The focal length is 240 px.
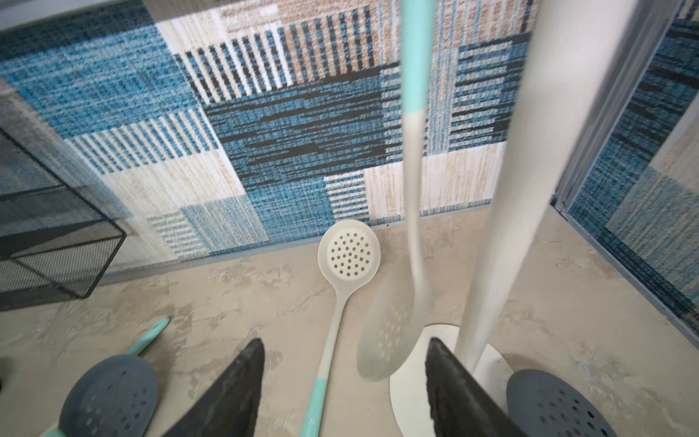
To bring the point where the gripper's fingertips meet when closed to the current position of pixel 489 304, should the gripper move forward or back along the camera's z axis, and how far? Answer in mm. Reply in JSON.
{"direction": "forward", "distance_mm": 43}

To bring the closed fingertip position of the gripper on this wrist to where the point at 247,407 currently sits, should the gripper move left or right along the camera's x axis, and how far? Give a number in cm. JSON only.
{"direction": "left", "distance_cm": 3.3}

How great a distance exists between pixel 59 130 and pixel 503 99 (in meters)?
0.64

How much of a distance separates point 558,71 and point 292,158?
37.2 cm

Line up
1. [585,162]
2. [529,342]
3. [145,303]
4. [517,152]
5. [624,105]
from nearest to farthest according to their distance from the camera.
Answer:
1. [517,152]
2. [529,342]
3. [624,105]
4. [585,162]
5. [145,303]

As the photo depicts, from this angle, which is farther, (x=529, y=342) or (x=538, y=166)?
(x=529, y=342)

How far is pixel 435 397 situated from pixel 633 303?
389 millimetres

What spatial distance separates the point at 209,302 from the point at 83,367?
7.68 inches

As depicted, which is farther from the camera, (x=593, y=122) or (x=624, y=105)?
(x=593, y=122)

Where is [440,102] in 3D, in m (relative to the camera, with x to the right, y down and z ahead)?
(0.139, -0.155, 0.360)

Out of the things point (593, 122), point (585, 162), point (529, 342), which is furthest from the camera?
point (585, 162)

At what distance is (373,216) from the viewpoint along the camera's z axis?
48.7cm

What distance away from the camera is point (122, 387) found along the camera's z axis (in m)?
0.32

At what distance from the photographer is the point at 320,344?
33.8cm

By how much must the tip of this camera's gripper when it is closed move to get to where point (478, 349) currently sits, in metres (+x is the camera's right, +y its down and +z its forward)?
(0.095, 0.038, 0.081)

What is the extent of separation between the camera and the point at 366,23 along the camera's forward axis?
0.30m

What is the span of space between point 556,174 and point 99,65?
0.47 meters

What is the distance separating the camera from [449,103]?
36.2 cm

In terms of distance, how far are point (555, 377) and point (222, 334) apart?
419mm

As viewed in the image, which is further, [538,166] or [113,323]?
[113,323]

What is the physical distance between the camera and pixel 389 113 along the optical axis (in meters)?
0.37

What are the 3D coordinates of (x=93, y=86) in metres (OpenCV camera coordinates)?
(-0.329, -0.157, 0.318)

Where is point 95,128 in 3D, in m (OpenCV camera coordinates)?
(-0.360, -0.118, 0.351)

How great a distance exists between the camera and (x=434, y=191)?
1.511 ft

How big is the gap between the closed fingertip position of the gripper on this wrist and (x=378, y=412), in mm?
243

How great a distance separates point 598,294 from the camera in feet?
1.04

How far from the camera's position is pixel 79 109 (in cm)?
33.4
